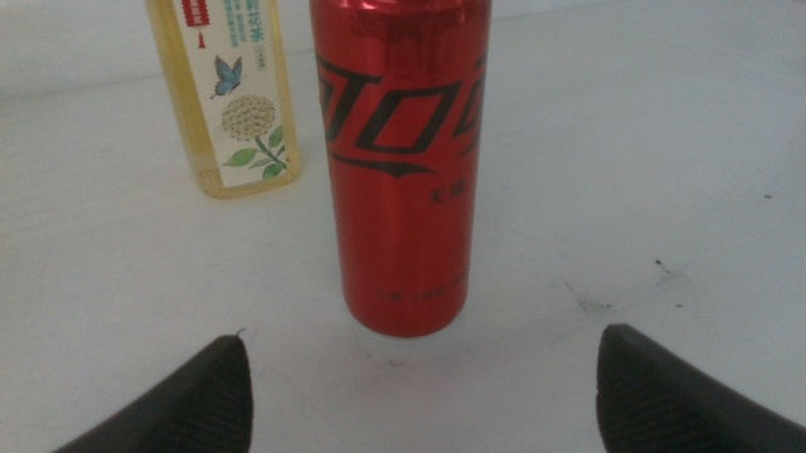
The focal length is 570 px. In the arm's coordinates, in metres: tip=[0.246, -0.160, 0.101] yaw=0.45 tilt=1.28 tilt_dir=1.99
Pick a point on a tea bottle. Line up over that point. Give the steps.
Tea bottle: pixel (229, 93)
Where the gripper would land: below the image
Error right in the image: about -0.088 m
Error up in the image: about 0.199 m
Image right, in the arm's axes = (cos(yaw), sin(yaw)) = (cos(0.45), sin(0.45)) = (0.900, 0.435)
Image up, in the arm's axes = (-sin(yaw), cos(yaw)) = (-0.435, 0.900)
Move = error right * image right + error up * image up = -0.088 * (0.900, 0.435) + 0.199 * (-0.435, 0.900) = (-0.166, 0.141) m
Goal = tip + move = (0.246, -0.160) + (-0.166, 0.141) = (0.080, -0.019) m
Length of the move = sqrt((-0.166)^2 + 0.141^2) = 0.218 m
Lined up before moving (within 0.02 m)? 0.218 >= 0.02, so no
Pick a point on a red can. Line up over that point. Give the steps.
Red can: pixel (401, 165)
Where the gripper would land: below the image
Error right in the image: about -0.004 m
Error up in the image: about 0.084 m
Image right, in the arm's axes = (cos(yaw), sin(yaw)) = (cos(0.45), sin(0.45)) = (0.900, 0.435)
Image up, in the arm's axes = (-sin(yaw), cos(yaw)) = (-0.435, 0.900)
Move = error right * image right + error up * image up = -0.004 * (0.900, 0.435) + 0.084 * (-0.435, 0.900) = (-0.040, 0.074) m
Goal = tip + move = (0.246, -0.160) + (-0.040, 0.074) = (0.206, -0.086) m
Length of the move = sqrt((-0.040)^2 + 0.074^2) = 0.084 m
Lined up before moving (within 0.02 m)? 0.084 >= 0.02, so no
